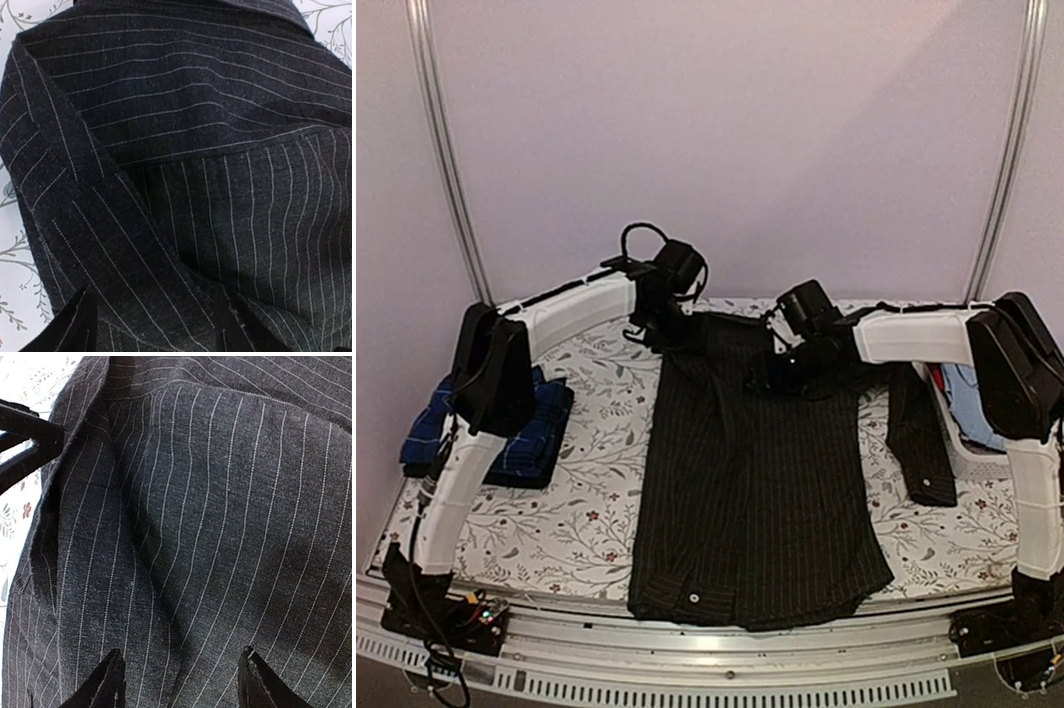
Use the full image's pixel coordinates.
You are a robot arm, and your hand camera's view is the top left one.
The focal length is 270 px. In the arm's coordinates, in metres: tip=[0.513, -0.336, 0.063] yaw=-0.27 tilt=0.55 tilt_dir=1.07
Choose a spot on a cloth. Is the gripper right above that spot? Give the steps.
Cloth: pixel (102, 235)
Where the gripper would land: (152, 284)
Gap right in the picture ~ -0.020 m
Gap up in the picture ~ 0.023 m
Picture right, in the arm's axes = (cos(yaw), sin(yaw)) = (cos(-0.27), sin(-0.27)) = (0.964, -0.267)
Picture up, in the arm's axes = (-sin(yaw), cos(yaw)) = (0.267, 0.964)
Move = gap right * picture right + gap up * picture up = -0.020 * (0.964, -0.267) + 0.023 * (0.267, 0.964) = (-0.013, 0.028) m
Goal = tip + move = (0.513, -0.336) + (-0.013, 0.028) = (0.500, -0.308) m
Distance to move = sqrt((-0.013)**2 + 0.028**2) = 0.031 m
Lined up (within 0.02 m)? 0.031 >= 0.02, so no
